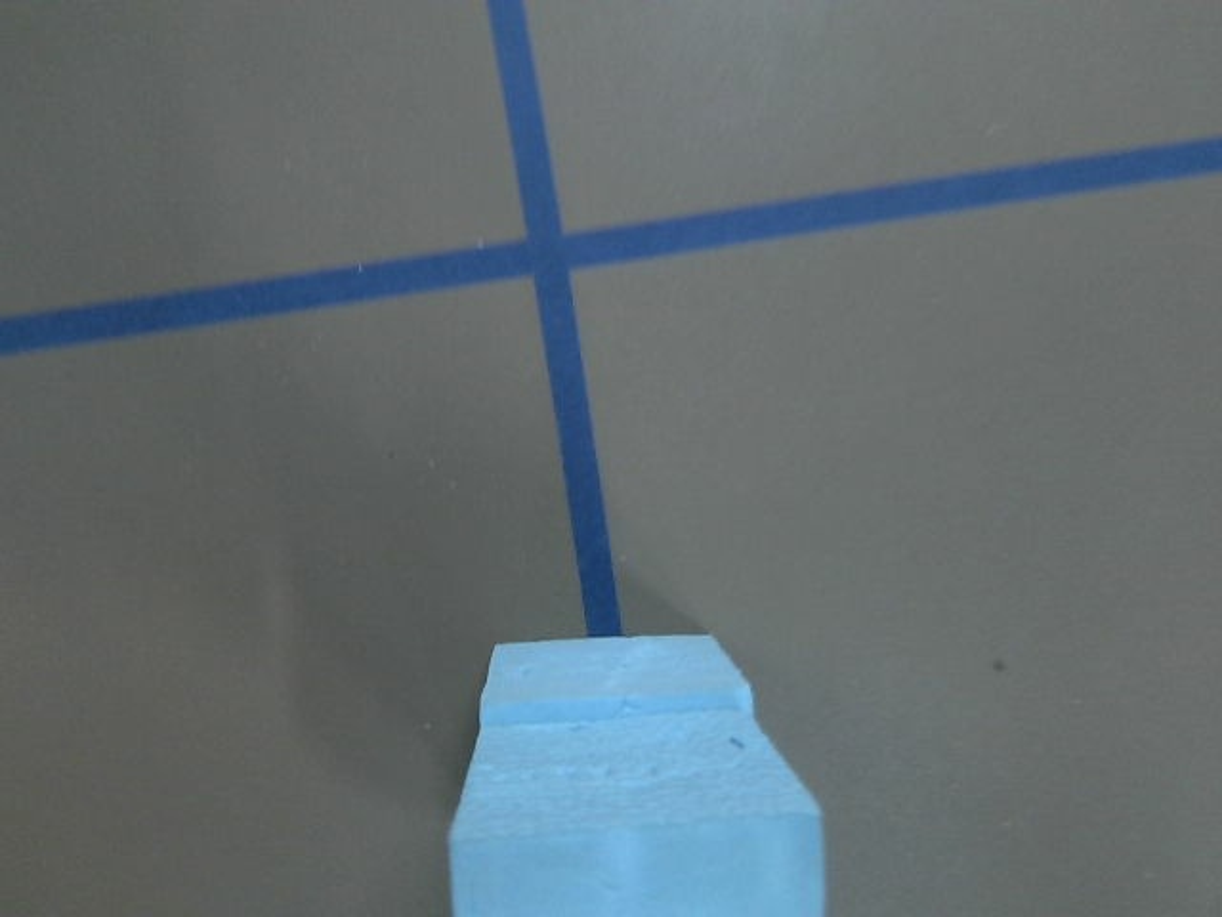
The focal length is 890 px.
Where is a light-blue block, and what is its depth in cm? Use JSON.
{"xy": [631, 791], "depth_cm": 13.6}
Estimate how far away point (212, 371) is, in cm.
22.4
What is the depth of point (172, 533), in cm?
22.5
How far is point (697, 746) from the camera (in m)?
0.154
